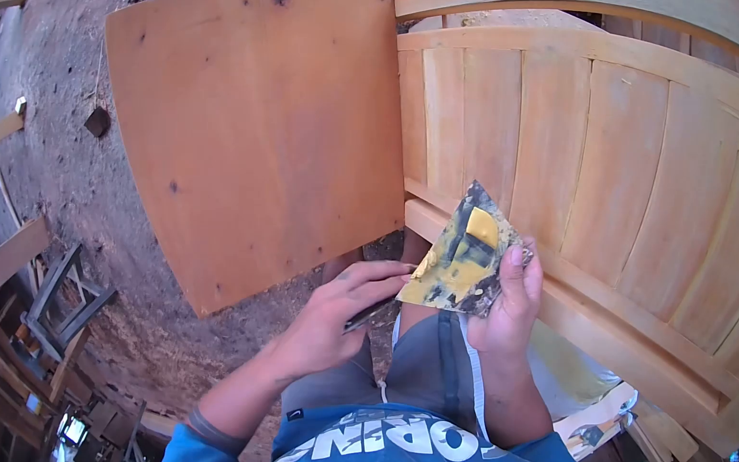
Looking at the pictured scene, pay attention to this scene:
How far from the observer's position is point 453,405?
16.08 inches

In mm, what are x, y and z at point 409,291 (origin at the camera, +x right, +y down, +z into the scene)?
(32, 48, 230)

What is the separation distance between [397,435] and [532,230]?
25.3 centimetres

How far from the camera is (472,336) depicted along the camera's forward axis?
0.858 ft

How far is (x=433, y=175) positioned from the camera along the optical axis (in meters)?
0.416

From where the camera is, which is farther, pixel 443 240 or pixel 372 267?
pixel 372 267

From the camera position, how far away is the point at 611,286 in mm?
218

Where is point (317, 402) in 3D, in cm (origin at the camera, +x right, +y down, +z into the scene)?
(-8.4, 27.8, 41.4)

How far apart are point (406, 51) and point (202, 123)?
0.944ft

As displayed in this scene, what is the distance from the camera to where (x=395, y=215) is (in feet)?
1.678

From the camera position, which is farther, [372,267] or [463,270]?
[372,267]

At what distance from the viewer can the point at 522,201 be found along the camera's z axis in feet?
0.965

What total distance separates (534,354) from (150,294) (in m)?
1.590

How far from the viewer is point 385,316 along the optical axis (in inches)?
51.40

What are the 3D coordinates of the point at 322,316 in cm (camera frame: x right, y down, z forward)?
(-4.1, 7.4, 24.6)

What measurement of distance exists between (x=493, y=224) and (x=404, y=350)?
0.371 metres

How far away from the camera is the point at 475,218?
0.218 m

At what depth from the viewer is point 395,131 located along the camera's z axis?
0.436 m

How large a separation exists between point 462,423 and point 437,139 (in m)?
0.441

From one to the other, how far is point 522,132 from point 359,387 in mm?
453
